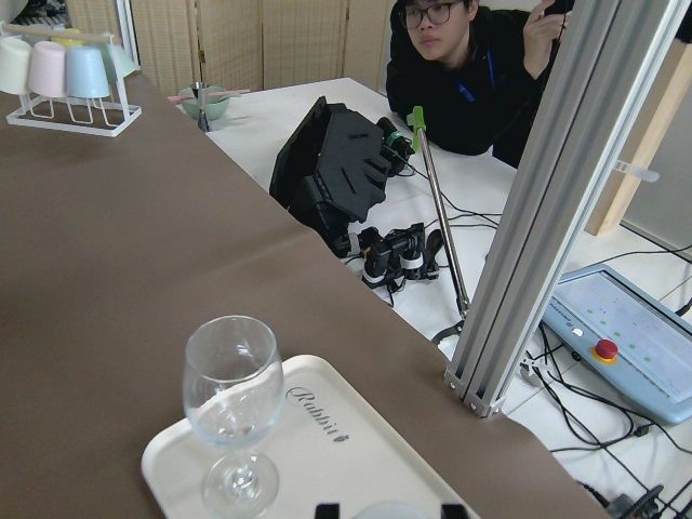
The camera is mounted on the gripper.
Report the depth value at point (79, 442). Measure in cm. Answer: 49.8
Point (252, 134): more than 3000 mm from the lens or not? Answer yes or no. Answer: No
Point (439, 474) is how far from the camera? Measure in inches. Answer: 19.8
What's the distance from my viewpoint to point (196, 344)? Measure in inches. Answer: 14.2
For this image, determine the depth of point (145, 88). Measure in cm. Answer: 121.8
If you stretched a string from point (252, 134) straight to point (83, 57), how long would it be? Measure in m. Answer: 0.448
